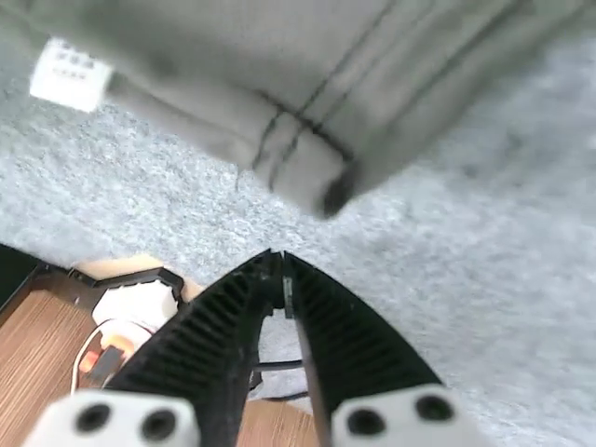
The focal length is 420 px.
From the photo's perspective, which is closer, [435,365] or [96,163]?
[96,163]

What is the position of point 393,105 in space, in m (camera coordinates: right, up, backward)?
(0.032, 0.035, -0.134)

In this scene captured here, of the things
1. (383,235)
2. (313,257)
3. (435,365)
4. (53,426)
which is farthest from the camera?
(435,365)

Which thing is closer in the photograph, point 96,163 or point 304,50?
point 304,50

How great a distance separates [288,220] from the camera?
0.183m

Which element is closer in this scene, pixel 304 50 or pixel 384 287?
pixel 304 50

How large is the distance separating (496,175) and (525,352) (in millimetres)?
111

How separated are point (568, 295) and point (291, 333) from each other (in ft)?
0.449

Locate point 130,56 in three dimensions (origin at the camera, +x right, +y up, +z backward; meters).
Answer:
(-0.052, 0.052, -0.138)

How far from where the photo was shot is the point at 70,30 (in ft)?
0.434

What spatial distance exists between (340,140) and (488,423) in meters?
0.220

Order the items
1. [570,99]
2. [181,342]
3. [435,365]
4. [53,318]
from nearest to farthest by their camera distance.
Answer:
[181,342], [570,99], [435,365], [53,318]

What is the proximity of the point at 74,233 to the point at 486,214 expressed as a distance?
0.673 feet

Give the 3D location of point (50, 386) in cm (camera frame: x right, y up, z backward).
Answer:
(-20.5, -14.3, -35.8)

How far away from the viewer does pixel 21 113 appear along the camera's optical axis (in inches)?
7.02

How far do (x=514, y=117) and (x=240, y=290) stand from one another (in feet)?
0.315

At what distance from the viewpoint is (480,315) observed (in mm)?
196

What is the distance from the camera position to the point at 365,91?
0.438 feet

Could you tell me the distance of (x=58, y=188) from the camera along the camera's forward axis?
20.8 centimetres

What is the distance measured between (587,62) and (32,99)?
193 millimetres

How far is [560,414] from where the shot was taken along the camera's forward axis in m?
0.237

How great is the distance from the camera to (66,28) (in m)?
0.132

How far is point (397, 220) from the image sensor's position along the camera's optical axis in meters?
0.168
